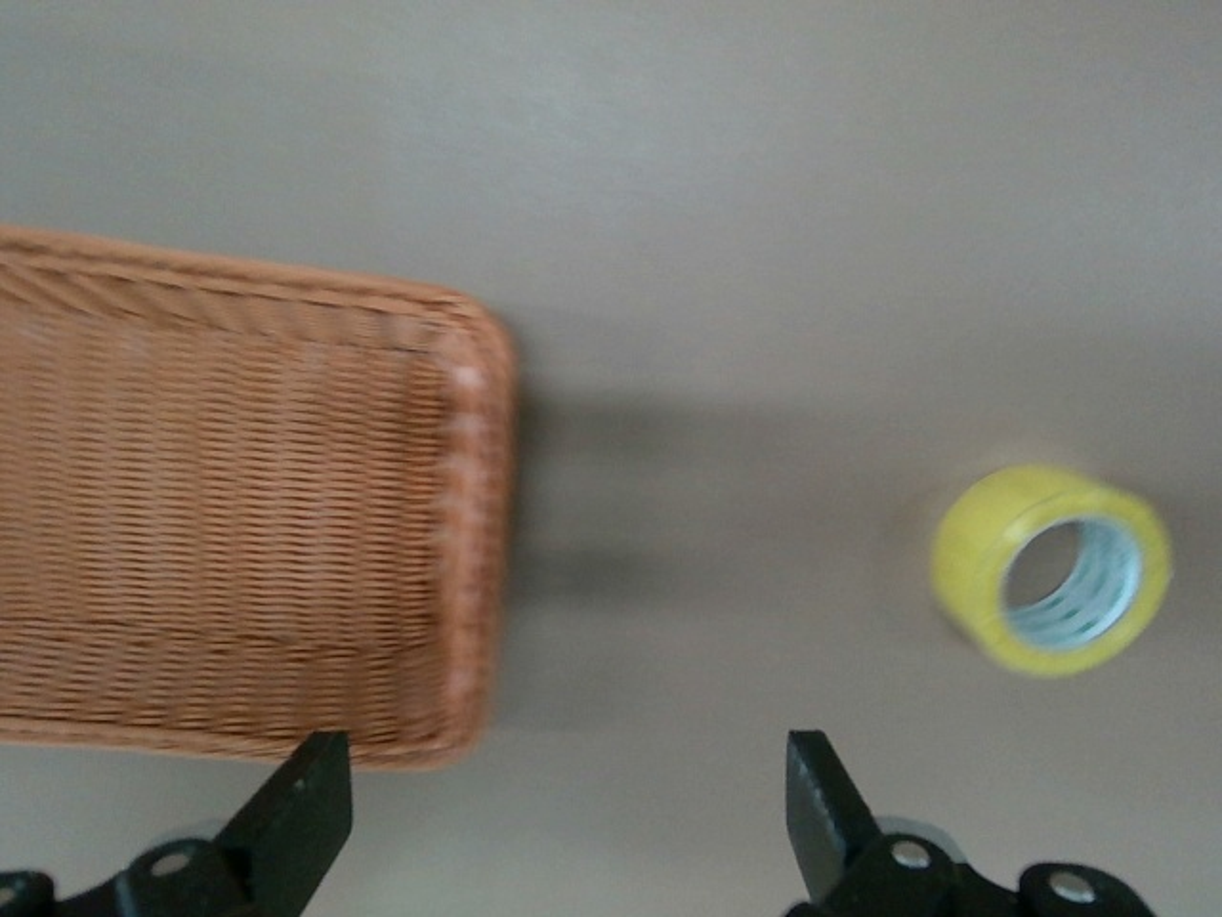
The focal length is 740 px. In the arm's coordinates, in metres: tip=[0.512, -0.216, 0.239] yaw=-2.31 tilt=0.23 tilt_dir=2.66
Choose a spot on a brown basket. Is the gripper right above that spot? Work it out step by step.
Brown basket: pixel (256, 463)
Spot straight below the gripper: (569, 445)
Error right in the picture: about -0.163 m
Error up in the picture: about -0.001 m
Picture right, in the arm's axes = (cos(yaw), sin(yaw)) = (cos(-2.31), sin(-2.31)) = (-0.674, -0.739)
Picture up, in the arm's axes = (-sin(yaw), cos(yaw)) = (0.739, -0.674)
Move = error right * picture right + error up * picture up = -0.163 * (-0.674, -0.739) + (-0.001) * (0.739, -0.674) = (0.109, 0.121) m
Target = tip + move = (0.512, -0.216) + (0.109, 0.121) = (0.621, -0.095) m
Distance to move = sqrt(0.109^2 + 0.121^2) = 0.163 m
Lined up (within 0.02 m)? 0.163 >= 0.02, so no
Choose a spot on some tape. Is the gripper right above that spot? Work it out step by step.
Tape: pixel (1058, 635)
Spot straight below the gripper: (569, 445)
Error right in the picture: about 0.274 m
Error up in the picture: about -0.115 m
Picture right, in the arm's axes = (cos(yaw), sin(yaw)) = (cos(-2.31), sin(-2.31)) = (-0.674, -0.739)
Picture up, in the arm's axes = (-sin(yaw), cos(yaw)) = (0.739, -0.674)
Move = error right * picture right + error up * picture up = 0.274 * (-0.674, -0.739) + (-0.115) * (0.739, -0.674) = (-0.270, -0.125) m
Target = tip + move = (0.512, -0.216) + (-0.270, -0.125) = (0.242, -0.341) m
Distance to move = sqrt((-0.270)^2 + (-0.125)^2) = 0.298 m
Lined up (within 0.02 m)? 0.298 >= 0.02, so no
